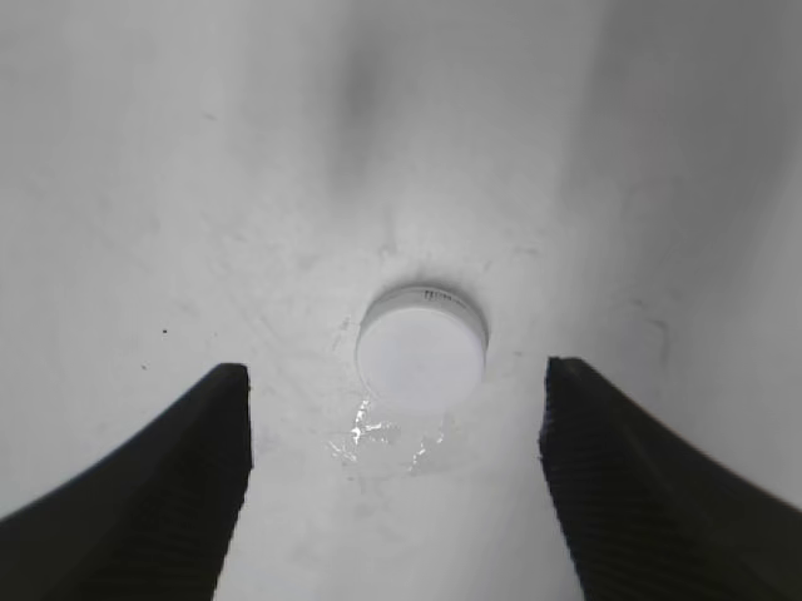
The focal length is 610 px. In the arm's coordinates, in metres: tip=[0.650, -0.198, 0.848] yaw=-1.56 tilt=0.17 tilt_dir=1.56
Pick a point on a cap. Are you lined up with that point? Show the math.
Cap: pixel (395, 371)
Where the gripper would land: (432, 273)
Error right in the picture ~ -0.009 m
Error up in the picture ~ -0.028 m
Picture right, in the arm's axes = (cos(yaw), sin(yaw)) = (cos(-1.56), sin(-1.56)) = (0.011, -1.000)
Picture up, in the arm's axes = (-sin(yaw), cos(yaw)) = (1.000, 0.011)
Move = error right * picture right + error up * picture up = -0.009 * (0.011, -1.000) + (-0.028) * (1.000, 0.011) = (-0.028, 0.009) m
New position = tip + move = (0.650, -0.198) + (-0.028, 0.009) = (0.622, -0.189) m
Length of the move = sqrt((-0.028)**2 + 0.009**2) = 0.029 m
Lined up (within 0.02 m)? 0.029 >= 0.02, so no
